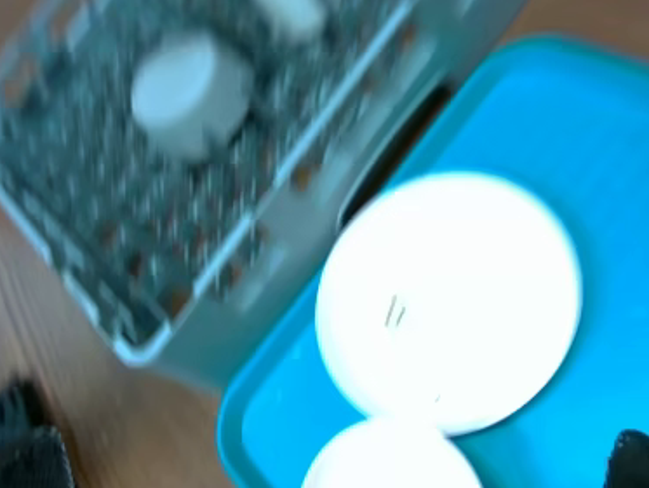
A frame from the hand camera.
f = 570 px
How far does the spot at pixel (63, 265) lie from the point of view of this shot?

46.8 cm

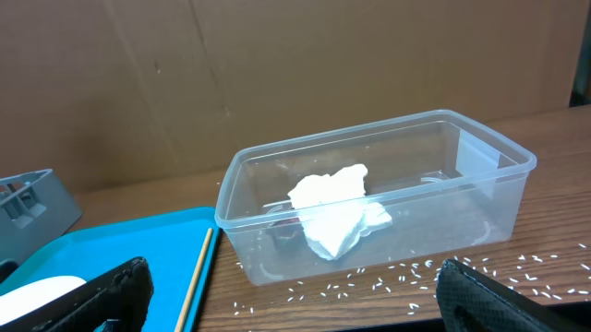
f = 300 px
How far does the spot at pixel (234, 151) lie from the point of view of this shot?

64.4 cm

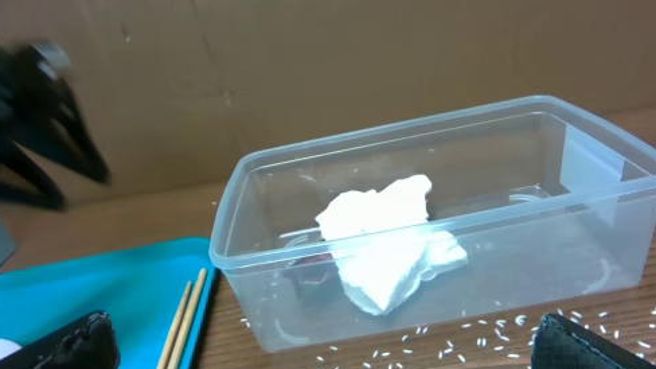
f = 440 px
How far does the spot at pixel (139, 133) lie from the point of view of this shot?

62.6 cm

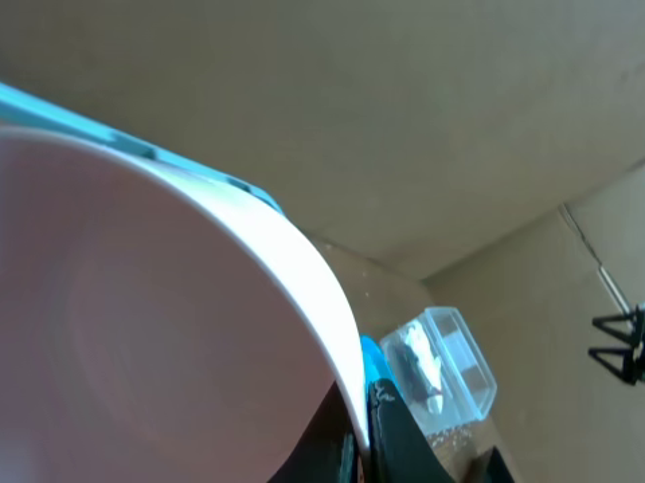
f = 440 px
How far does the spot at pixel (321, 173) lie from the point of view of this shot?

55.1 cm

